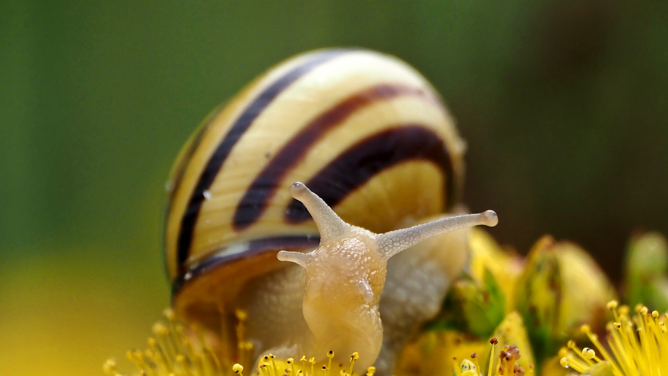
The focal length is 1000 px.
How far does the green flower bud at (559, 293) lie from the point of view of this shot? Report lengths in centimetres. I'd say 7.2 centimetres.
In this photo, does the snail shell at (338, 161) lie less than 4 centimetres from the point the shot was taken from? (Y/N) N
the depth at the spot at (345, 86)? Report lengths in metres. Somewhere near 0.071 metres.
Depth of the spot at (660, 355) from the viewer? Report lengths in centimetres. I'd say 6.0 centimetres.
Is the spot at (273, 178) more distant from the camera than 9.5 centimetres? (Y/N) N
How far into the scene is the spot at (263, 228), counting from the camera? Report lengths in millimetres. Roughly 66 millimetres.
